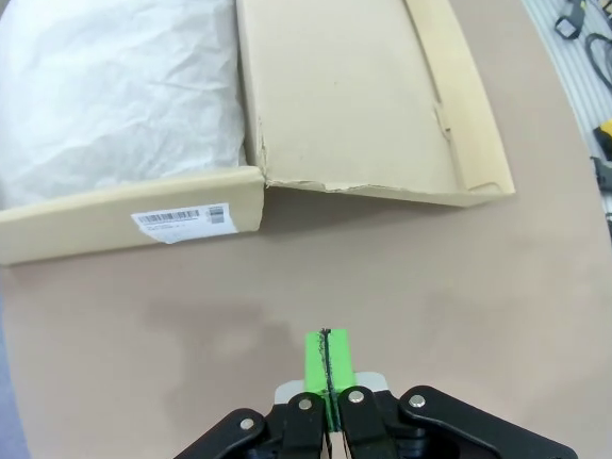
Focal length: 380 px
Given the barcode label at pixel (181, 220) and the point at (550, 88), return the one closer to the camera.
the barcode label at pixel (181, 220)

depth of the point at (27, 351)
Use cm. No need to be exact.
~23 cm

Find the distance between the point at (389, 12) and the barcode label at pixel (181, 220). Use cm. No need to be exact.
~27 cm

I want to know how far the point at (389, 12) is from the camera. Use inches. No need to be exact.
~12 in

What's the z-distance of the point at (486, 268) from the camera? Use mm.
~306 mm

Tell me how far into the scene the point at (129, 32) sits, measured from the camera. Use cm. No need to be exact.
~21 cm

